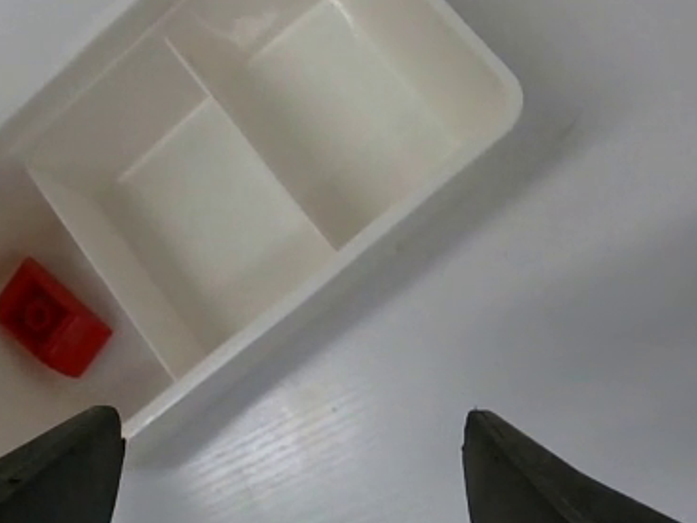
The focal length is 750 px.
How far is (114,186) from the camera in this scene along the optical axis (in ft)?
1.290

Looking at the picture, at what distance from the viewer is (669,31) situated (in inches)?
14.06

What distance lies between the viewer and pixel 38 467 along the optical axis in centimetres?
10.5

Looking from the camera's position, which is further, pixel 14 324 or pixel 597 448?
pixel 14 324

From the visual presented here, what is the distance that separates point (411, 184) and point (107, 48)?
0.497 ft

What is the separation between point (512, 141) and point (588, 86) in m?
0.042

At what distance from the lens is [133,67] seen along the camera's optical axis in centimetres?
33.2

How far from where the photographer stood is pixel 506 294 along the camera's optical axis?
1.163ft

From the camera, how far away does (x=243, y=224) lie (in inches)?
14.93

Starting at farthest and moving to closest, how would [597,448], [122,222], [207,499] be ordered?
[122,222] → [207,499] → [597,448]

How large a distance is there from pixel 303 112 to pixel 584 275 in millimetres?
159

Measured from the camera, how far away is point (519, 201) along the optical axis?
35.9cm

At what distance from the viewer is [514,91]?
272 millimetres

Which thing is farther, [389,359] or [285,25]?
[285,25]

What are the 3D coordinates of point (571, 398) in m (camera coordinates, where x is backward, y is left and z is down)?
(-0.343, -0.103, 0.064)

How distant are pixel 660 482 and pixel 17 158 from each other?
1.059 ft

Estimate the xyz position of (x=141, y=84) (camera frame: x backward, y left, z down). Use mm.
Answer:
(-346, 95, -81)

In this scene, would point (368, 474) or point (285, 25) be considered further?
point (285, 25)

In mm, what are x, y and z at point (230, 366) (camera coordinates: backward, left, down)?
(-302, 49, 43)

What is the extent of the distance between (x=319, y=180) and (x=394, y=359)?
9.6 cm

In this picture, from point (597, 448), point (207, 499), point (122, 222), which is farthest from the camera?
point (122, 222)

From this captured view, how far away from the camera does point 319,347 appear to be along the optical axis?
367mm

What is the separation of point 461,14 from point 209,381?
21.7cm
